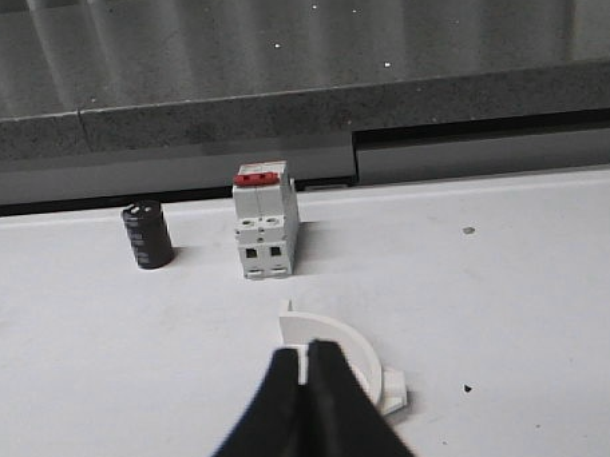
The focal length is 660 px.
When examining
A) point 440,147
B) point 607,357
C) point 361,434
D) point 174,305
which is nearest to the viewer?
point 361,434

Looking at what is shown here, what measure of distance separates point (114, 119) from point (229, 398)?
0.285 metres

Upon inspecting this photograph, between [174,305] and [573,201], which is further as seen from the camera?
[573,201]

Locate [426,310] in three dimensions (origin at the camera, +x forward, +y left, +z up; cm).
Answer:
(42.0, -7.7, -5.2)

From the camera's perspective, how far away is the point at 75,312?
1.556 feet

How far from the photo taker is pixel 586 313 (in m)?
0.398

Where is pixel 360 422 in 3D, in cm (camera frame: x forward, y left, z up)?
(8.6, -0.7, -2.5)

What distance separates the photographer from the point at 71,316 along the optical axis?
0.470 meters

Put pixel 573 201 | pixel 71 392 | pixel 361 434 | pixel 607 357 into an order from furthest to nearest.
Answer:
pixel 573 201, pixel 71 392, pixel 607 357, pixel 361 434

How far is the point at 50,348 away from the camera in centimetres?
44.0

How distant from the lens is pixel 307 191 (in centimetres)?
59.0

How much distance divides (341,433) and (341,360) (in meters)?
0.021

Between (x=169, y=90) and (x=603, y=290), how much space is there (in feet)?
1.261

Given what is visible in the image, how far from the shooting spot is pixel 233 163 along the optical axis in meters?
0.582

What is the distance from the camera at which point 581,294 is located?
1.357 ft

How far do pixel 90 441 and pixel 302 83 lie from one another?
1.053 ft

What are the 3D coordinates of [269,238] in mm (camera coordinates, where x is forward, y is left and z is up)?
(460, 25, -7)

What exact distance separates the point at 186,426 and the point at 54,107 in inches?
13.52

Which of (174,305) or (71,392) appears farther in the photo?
(174,305)

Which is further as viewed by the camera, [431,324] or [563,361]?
[431,324]

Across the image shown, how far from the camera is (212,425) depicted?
1.179ft

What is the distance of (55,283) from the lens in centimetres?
51.1

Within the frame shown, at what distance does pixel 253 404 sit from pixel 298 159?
0.502 m
